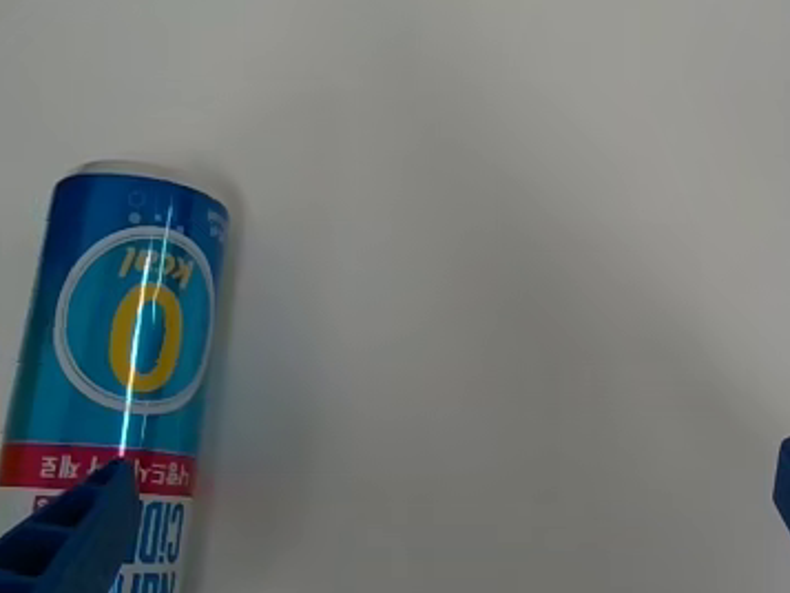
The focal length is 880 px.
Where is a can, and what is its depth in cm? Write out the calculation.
Pixel: (120, 321)
Opposite edges: (13, 401), (199, 428)
Span in pixels = √((199 − 13)² + (428 − 401)²) = 188 px
Actual span ≈ 5.0 cm
Depth = focal length × actual span ÷ span in pixels = 880 × 5.0 ÷ 188 = 23.4 cm
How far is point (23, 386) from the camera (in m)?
0.233
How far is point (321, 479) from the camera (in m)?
0.260
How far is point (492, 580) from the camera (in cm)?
24.2
